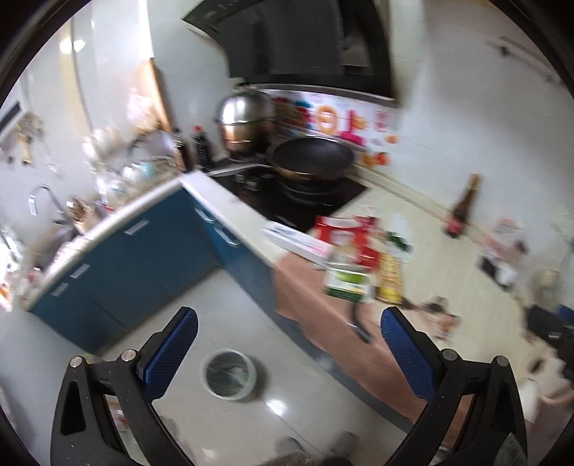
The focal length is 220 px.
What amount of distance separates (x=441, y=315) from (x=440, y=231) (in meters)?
0.34

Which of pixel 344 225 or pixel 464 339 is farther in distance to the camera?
pixel 344 225

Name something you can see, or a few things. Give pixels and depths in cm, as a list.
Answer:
- green box [347,283]: 50.1 cm
- bin [229,374]: 92.6 cm
- red packets [341,231]: 64.3 cm

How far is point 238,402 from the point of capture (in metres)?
0.93

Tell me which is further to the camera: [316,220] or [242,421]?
[242,421]

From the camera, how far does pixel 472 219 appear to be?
1.891 ft

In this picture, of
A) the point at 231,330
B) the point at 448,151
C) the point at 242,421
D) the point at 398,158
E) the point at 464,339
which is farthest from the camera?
the point at 231,330

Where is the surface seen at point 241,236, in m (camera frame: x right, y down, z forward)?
(-0.149, -0.022, 0.683)

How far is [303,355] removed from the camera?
111.1cm

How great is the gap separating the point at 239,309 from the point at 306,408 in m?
0.73

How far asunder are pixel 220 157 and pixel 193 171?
0.18 m

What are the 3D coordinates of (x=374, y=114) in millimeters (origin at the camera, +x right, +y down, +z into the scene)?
(319, -475, 666)

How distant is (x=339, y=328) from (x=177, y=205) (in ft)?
3.18

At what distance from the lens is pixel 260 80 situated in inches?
33.29

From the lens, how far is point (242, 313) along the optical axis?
130.5cm

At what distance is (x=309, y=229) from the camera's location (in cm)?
66.8

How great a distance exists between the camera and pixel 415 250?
23.41 inches

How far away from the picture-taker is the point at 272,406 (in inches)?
36.10
